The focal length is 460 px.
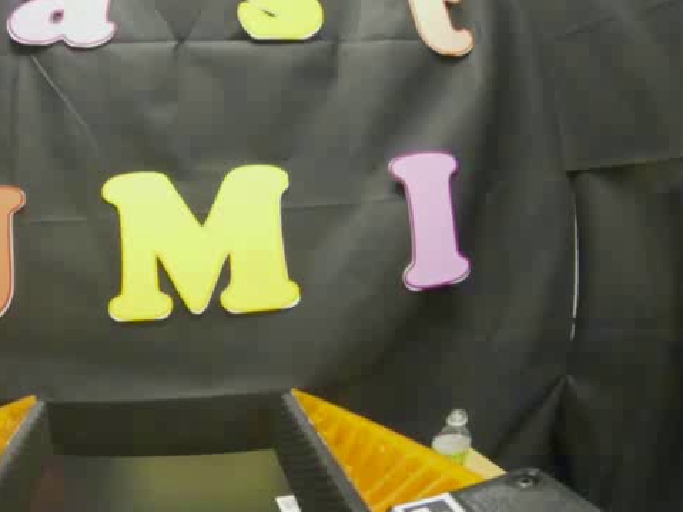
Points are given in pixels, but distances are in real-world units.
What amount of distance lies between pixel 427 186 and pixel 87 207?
67.6 cm

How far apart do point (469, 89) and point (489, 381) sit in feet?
2.545

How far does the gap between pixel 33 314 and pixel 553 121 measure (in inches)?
52.84

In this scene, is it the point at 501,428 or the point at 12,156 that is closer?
the point at 12,156

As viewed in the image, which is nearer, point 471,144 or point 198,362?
point 198,362

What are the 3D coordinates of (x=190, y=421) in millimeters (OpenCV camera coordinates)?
(-246, 346, 745)

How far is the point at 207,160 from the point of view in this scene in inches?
31.67

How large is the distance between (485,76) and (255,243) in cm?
76.6

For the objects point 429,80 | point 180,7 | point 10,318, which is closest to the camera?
point 10,318

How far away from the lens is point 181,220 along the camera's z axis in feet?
2.540

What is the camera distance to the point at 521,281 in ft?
3.469

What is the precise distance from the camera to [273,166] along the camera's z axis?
852mm

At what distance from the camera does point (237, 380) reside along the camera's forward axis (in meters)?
0.787

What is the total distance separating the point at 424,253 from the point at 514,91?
582 mm

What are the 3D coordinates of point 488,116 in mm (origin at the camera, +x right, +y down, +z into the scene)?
(386, -364, 1040)

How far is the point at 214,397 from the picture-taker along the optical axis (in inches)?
30.12

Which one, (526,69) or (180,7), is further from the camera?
(526,69)

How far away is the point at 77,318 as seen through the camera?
2.246 ft

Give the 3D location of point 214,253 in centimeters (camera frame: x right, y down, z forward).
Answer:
(-22.4, -0.5, 79.3)

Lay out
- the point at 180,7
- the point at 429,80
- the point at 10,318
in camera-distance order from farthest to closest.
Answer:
the point at 429,80, the point at 180,7, the point at 10,318

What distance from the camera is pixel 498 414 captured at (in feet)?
3.401

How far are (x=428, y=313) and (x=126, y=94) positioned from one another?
2.572 feet

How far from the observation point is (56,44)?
693mm
